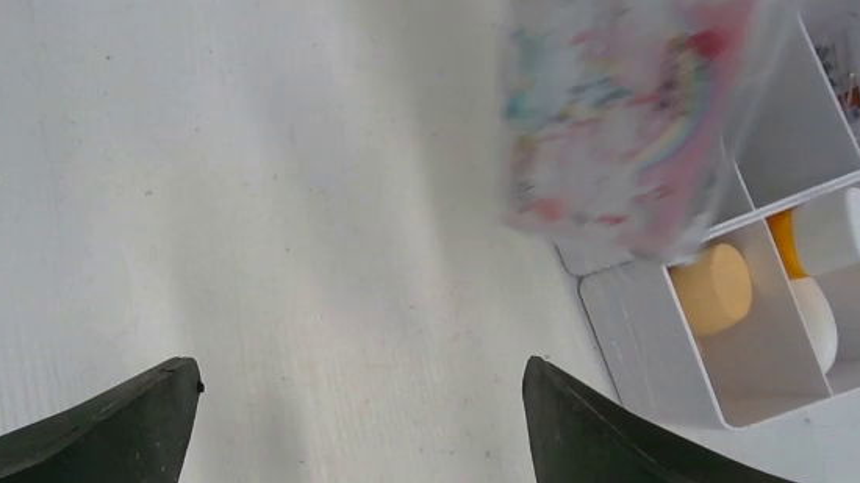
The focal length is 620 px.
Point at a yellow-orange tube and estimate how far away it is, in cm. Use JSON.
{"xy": [823, 230], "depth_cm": 27.6}
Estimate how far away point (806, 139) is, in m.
0.305
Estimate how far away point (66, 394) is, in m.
0.269
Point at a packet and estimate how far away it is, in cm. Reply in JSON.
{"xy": [618, 97], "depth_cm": 14.7}
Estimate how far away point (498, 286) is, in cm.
34.5
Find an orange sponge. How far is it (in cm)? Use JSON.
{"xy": [712, 288], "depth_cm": 28.8}
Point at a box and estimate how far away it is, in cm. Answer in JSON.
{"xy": [643, 336], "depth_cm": 31.9}
